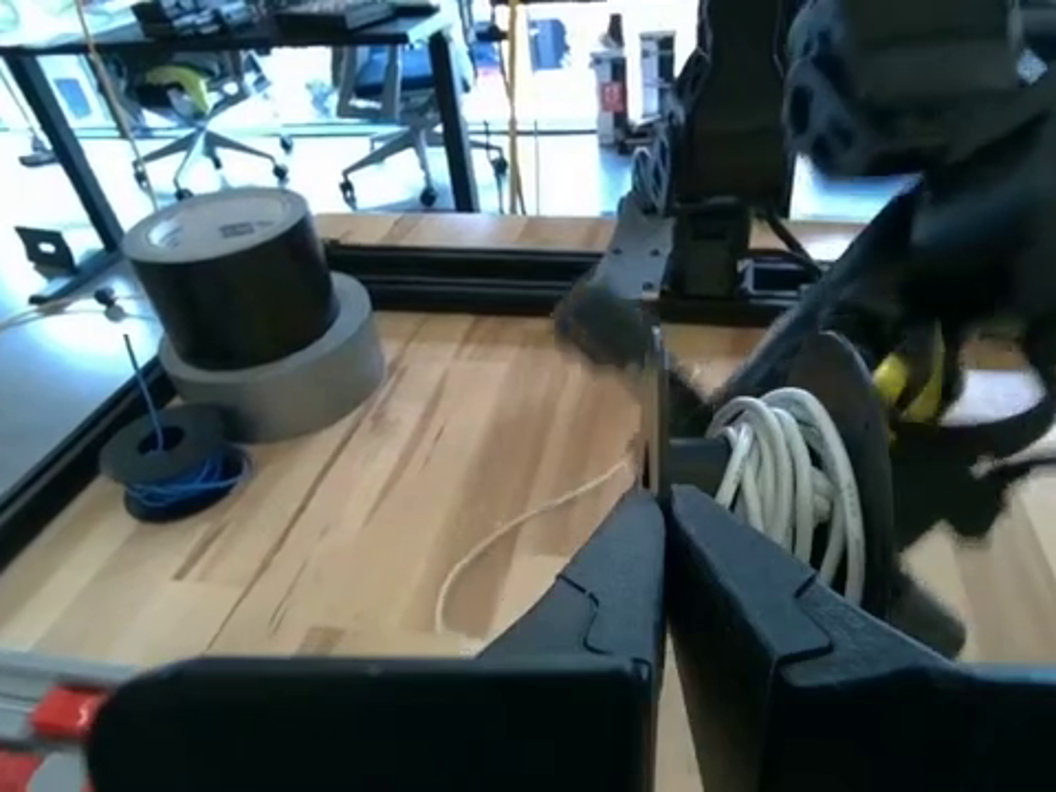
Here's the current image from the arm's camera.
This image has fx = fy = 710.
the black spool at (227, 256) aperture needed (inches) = 4.0
